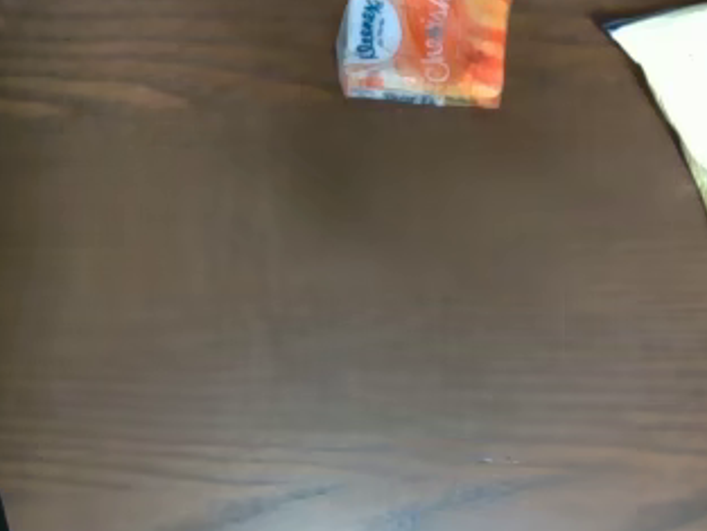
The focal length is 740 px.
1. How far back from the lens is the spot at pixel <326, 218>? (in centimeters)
34.8 centimeters.
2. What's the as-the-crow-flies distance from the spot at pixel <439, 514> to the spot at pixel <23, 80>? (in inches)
11.4 inches.
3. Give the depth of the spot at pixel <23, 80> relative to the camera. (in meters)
0.363 meters.
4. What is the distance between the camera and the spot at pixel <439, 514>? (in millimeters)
329 millimeters.
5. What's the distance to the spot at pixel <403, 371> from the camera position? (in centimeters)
33.7 centimeters.
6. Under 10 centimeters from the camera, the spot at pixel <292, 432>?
No.
